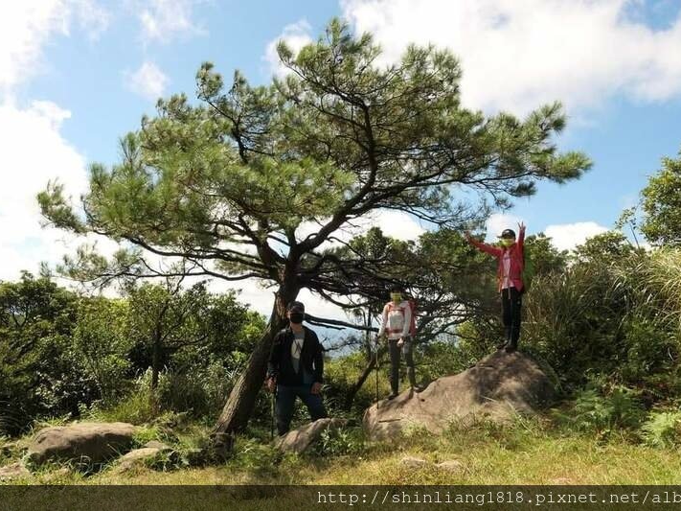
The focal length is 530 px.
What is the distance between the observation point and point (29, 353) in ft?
31.0

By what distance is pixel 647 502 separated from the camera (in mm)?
3511

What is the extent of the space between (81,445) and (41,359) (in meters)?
4.53

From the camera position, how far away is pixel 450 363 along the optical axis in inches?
355

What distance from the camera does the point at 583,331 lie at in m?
7.40

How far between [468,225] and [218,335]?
211 inches

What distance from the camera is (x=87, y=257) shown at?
27.0 ft

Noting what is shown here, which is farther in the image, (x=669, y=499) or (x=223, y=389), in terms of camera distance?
(x=223, y=389)

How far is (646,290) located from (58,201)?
815cm

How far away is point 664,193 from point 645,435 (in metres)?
9.88

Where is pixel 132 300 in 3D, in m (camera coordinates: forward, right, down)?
(9.85, -3.92, 0.85)

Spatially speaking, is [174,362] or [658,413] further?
[174,362]

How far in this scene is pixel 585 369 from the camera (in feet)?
22.3

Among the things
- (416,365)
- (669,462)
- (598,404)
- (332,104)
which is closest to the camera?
(669,462)

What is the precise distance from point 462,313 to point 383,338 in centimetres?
149

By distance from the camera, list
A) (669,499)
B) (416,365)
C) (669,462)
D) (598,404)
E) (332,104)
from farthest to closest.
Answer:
1. (416,365)
2. (332,104)
3. (598,404)
4. (669,462)
5. (669,499)

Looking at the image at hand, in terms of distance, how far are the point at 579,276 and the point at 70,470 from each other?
714 centimetres

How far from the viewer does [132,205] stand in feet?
18.6

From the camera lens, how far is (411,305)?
22.7 feet

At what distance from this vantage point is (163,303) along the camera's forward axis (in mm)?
9958

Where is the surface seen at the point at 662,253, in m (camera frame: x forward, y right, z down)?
(7.66, 4.63, -0.03)

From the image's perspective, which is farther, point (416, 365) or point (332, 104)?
point (416, 365)

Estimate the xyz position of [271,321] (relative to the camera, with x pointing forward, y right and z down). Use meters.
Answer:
(8.22, -1.08, 1.03)
